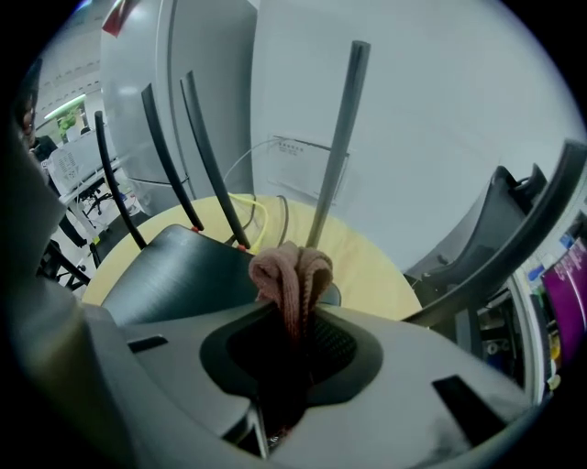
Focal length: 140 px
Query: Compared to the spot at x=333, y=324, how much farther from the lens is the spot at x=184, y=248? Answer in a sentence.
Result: Subtracting the depth of the spot at x=333, y=324 from that of the spot at x=184, y=248 gives 69 millimeters.
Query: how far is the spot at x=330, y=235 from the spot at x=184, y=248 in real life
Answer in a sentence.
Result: The real-world distance between the spot at x=184, y=248 and the spot at x=330, y=235 is approximately 219 millimeters.
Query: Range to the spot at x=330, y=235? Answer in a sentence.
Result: Looking through the camera, the spot at x=330, y=235 is about 239 millimeters away.
